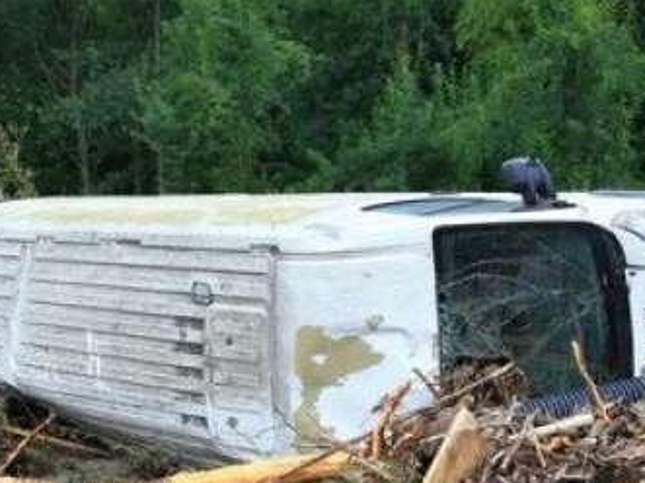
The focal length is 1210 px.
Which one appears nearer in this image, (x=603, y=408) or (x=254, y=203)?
(x=603, y=408)

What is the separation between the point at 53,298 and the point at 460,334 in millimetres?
2023

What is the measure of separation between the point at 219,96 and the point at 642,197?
1222 cm

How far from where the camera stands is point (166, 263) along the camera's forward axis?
4893 millimetres

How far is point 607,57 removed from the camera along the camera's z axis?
15.6m

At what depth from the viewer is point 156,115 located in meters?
18.0

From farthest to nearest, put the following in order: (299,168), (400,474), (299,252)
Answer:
1. (299,168)
2. (299,252)
3. (400,474)

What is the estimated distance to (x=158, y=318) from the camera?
4875 millimetres

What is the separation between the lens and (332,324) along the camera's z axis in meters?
4.28

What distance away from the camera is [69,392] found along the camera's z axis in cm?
547

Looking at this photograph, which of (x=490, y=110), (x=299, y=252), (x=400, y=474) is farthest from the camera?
(x=490, y=110)

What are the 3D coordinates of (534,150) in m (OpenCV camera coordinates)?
(2.79, -1.20, 15.85)

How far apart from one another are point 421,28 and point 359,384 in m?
17.2

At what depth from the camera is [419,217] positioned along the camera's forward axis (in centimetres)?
462

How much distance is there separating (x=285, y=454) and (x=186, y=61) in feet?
48.0

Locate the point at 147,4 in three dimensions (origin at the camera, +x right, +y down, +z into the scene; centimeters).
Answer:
(-299, -408, 2180)

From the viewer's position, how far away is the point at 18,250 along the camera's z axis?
19.6 ft

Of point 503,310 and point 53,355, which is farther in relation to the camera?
point 53,355

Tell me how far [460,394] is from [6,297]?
10.2ft

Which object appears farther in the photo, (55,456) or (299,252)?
(55,456)

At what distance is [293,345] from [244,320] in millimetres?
260

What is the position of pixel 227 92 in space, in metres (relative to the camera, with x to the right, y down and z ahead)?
(-1.33, -2.10, 17.63)

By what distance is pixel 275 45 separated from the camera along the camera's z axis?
18.1 meters
